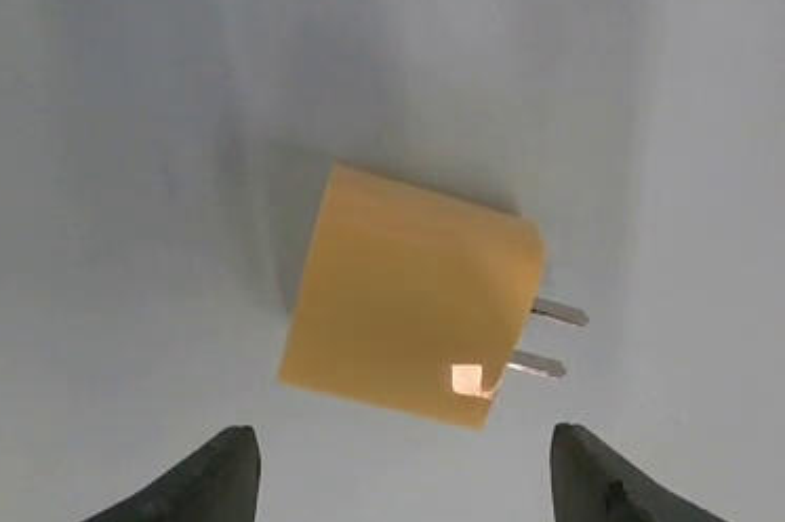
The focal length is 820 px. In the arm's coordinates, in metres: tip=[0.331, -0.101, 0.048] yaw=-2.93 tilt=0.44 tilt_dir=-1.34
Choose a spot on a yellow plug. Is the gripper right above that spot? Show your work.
Yellow plug: at (419, 278)
Going straight down, the gripper lands at: (402, 404)
Offset right in the picture ≈ 0.004 m
Offset up in the picture ≈ 0.028 m
Picture right, in the arm's axes = (cos(yaw), sin(yaw)) = (cos(-2.93), sin(-2.93)) = (-0.978, -0.210)
Picture up, in the arm's axes = (-sin(yaw), cos(yaw)) = (0.210, -0.978)
Move = offset right × picture right + offset up × picture up = 0.004 × (-0.978, -0.210) + 0.028 × (0.210, -0.978) = (0.002, -0.028) m
Target = tip + move = (0.331, -0.101) + (0.002, -0.028) = (0.333, -0.129) m
Distance to move = √(0.002² + (-0.028)²) = 0.028 m
Lined up (within 0.02 m)? 0.028 ≥ 0.02, so no
